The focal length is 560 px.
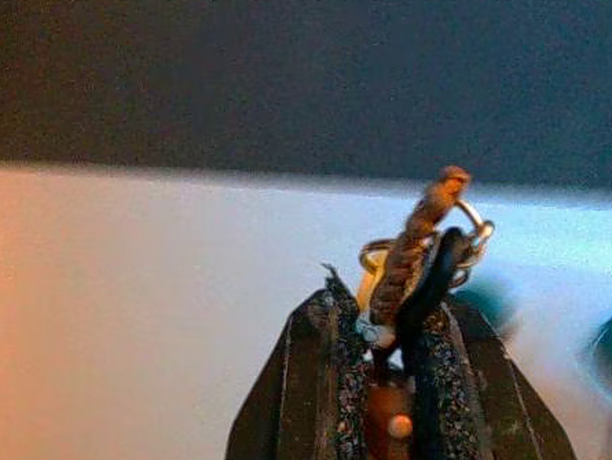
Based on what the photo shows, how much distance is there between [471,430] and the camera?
0.232 ft

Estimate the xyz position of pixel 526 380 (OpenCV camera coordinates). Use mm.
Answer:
(31, 21, 78)

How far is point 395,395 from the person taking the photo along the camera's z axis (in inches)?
3.39

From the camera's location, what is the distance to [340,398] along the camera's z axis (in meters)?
0.075

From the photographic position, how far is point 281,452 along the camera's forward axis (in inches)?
2.67

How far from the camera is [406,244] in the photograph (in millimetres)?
86

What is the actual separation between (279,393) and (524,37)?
0.146 m

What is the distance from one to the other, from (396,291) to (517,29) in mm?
127

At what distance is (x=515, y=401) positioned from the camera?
0.074 m

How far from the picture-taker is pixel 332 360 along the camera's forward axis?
8.1 centimetres

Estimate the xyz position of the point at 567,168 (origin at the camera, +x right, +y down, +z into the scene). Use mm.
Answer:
(76, -18, 159)

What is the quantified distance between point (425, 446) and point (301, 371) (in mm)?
21

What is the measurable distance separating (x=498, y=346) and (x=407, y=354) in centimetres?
1.5

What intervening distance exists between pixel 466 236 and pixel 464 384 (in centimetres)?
2.2

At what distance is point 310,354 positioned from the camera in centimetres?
8.2

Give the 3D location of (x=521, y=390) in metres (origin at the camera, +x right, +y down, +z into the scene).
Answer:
(0.030, 0.022, 0.076)

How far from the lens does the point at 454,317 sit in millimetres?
89
